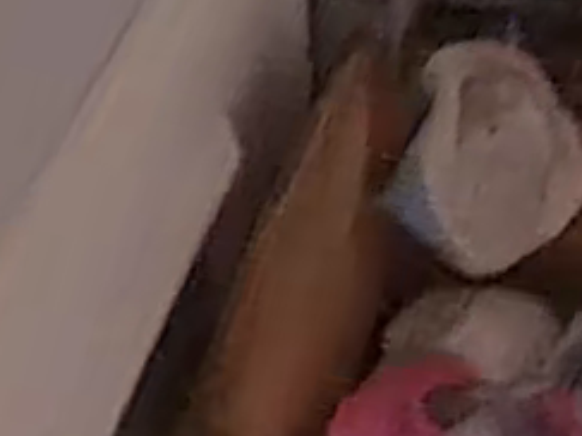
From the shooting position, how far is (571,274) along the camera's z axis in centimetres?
106.5

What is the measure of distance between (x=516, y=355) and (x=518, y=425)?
4.11 inches

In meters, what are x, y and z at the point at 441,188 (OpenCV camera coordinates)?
(0.107, -0.021, 1.021)

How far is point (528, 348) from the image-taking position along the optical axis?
1.072m

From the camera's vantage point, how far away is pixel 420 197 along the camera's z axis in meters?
1.004

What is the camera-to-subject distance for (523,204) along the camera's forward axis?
1018 millimetres

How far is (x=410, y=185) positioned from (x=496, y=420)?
17.4 cm

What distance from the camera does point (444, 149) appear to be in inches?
40.59

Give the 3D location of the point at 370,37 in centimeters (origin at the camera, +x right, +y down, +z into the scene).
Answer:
(5.7, -13.0, 103.5)

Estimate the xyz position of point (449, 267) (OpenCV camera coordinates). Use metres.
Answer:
(0.109, 0.034, 0.987)

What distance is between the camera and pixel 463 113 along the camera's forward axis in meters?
1.045

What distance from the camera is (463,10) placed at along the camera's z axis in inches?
47.98

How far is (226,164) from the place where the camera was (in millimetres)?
852

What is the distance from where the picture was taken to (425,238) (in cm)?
99.7
